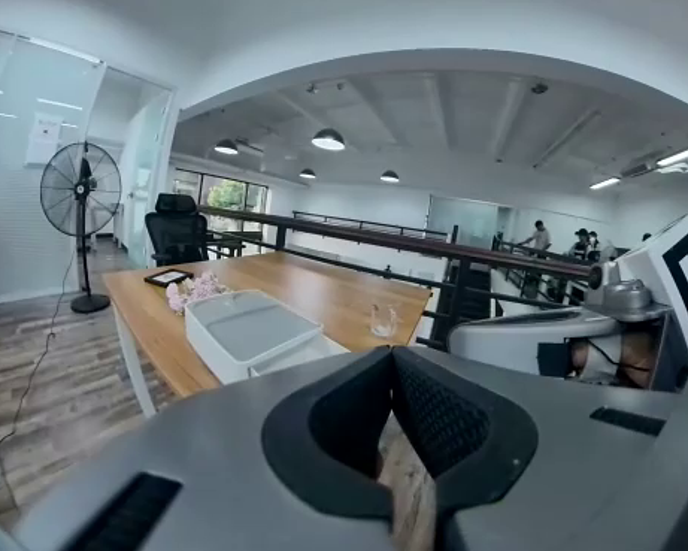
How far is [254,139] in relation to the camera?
570.5 centimetres

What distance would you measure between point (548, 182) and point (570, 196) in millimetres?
910

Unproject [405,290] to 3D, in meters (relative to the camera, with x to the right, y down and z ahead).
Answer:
(0.290, 0.076, 1.055)

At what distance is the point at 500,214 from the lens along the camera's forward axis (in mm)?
5991

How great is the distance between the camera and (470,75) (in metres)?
2.385

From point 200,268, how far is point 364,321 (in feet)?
2.522

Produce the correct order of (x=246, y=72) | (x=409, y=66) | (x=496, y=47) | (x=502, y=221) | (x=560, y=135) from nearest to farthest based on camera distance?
(x=496, y=47)
(x=409, y=66)
(x=246, y=72)
(x=560, y=135)
(x=502, y=221)

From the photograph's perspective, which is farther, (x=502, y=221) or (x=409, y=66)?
(x=502, y=221)

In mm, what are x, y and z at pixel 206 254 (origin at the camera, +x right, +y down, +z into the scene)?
(-1173, -150, 1836)

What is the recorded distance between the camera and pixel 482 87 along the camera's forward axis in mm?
2571

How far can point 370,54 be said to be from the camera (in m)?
1.078

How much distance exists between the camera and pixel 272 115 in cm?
490.6

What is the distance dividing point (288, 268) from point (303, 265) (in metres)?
0.126

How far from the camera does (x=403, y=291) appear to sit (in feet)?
3.417

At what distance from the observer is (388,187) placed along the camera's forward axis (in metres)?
6.749

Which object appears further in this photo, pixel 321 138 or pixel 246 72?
pixel 321 138

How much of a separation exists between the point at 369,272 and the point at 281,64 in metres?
1.858

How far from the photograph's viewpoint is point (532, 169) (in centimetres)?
493.0

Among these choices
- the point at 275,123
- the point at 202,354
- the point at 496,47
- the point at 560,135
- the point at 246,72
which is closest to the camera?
the point at 202,354

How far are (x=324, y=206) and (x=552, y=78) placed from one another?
732.0cm

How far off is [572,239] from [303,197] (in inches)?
366.24

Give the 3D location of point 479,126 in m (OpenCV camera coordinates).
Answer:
(3.028, -3.409, 3.854)
